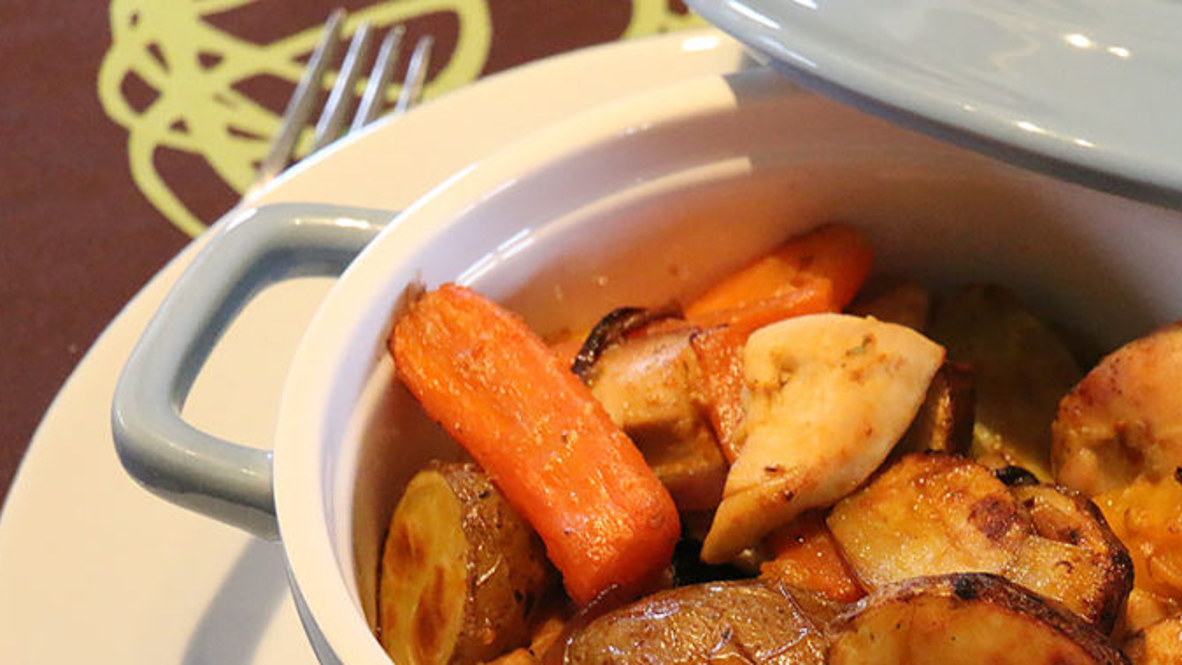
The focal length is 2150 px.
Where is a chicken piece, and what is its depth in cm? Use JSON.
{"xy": [818, 418], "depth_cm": 23.8}
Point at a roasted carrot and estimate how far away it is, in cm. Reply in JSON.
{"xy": [537, 439], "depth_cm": 23.7}
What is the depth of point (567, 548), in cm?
23.2
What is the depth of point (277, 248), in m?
0.246
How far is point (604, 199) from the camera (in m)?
0.263
